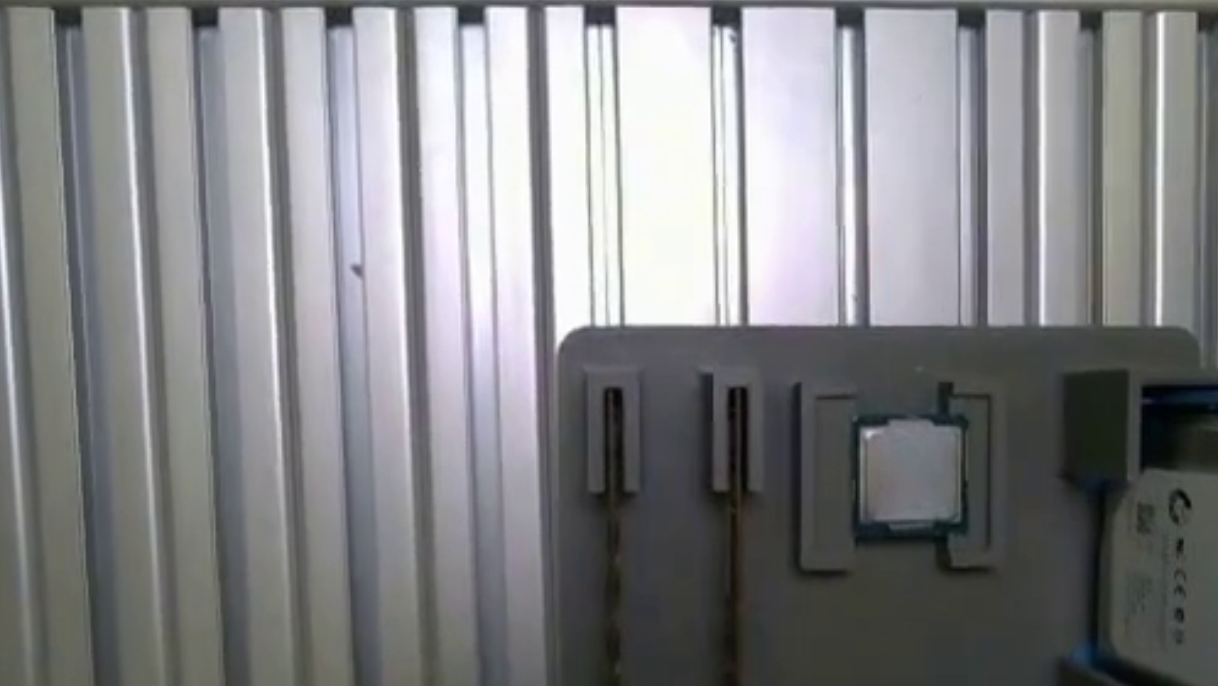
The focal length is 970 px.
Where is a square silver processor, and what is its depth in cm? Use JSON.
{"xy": [907, 459], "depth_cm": 29.2}
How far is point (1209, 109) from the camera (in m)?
0.315
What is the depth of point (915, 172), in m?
0.306
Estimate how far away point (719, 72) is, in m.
0.302
